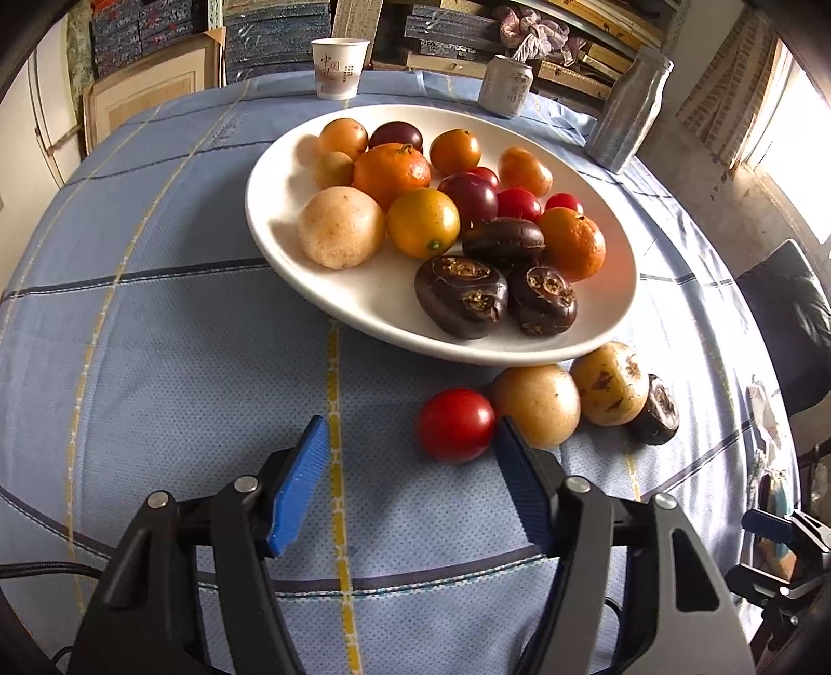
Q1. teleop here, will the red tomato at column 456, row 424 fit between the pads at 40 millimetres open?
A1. yes

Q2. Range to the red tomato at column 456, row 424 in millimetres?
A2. around 109 millimetres

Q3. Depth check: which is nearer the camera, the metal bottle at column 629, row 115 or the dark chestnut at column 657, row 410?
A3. the dark chestnut

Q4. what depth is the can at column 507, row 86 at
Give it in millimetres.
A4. around 308 millimetres

